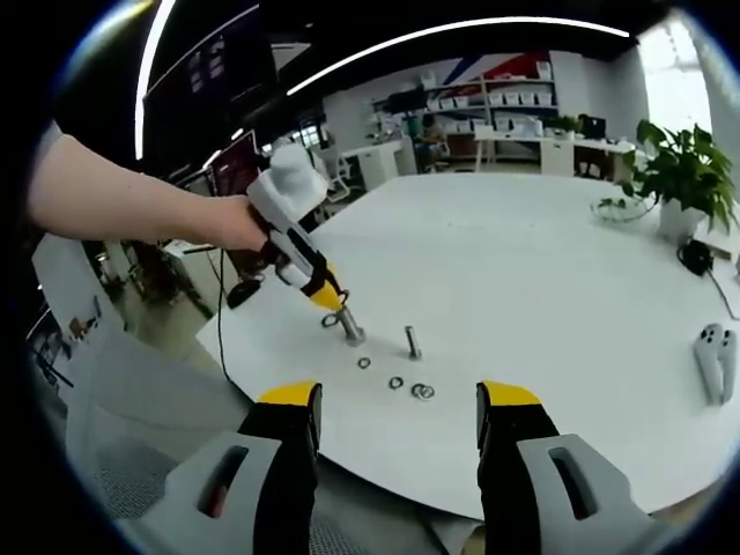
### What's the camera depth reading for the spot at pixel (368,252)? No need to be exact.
~61cm.

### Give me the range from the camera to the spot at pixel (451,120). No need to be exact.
~441cm.

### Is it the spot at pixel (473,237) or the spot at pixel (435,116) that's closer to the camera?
The spot at pixel (473,237).

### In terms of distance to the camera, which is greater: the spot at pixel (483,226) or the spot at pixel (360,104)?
The spot at pixel (360,104).

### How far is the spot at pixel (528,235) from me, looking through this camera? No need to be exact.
~50cm.

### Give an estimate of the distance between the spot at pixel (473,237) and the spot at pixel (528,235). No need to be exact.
~14cm.

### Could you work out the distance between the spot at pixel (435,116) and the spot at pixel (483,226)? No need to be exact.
~529cm.

